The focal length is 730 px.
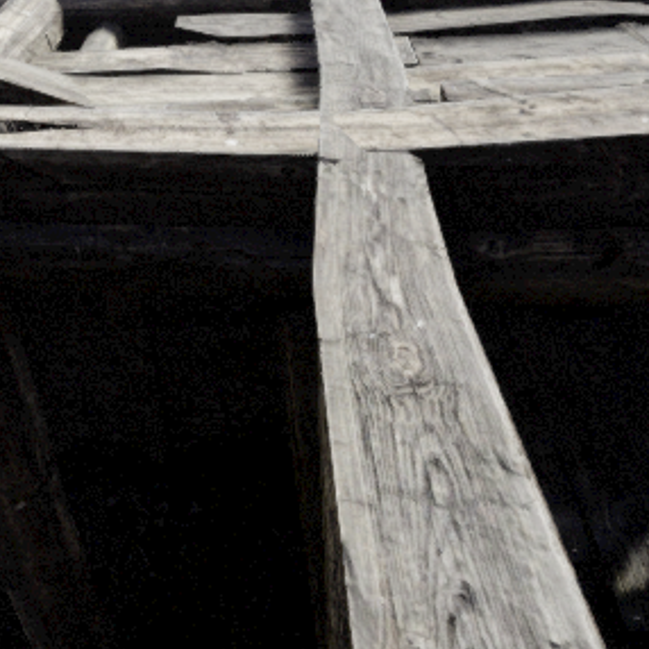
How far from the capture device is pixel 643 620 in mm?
4563

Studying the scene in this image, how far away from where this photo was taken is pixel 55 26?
13.7 ft

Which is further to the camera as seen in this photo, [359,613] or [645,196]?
[645,196]

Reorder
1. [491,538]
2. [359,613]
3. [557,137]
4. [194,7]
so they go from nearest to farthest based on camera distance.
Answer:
[359,613] → [491,538] → [557,137] → [194,7]

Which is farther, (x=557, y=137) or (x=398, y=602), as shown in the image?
(x=557, y=137)

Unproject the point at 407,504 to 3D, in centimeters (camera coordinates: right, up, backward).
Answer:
(14, -32, -153)

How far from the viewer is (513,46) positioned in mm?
3851

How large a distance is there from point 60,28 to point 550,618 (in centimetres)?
427

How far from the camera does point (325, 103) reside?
9.98 feet

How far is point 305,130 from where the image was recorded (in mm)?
2851

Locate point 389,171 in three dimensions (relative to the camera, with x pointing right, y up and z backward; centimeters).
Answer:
(22, 56, -260)

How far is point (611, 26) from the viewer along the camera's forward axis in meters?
4.02

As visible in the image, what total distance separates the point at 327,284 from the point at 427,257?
1.07 ft

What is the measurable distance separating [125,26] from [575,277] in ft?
10.5

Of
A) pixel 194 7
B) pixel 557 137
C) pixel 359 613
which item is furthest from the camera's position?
pixel 194 7

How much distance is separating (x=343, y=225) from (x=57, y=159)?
127 cm

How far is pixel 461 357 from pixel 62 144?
181 cm

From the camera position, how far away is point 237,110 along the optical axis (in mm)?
3205

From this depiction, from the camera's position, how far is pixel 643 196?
2.90 metres

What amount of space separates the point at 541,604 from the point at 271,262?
190 centimetres

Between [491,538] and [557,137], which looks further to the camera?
[557,137]

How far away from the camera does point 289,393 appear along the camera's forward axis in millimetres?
3738

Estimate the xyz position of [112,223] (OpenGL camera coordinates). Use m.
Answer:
(-0.91, 0.44, -3.01)
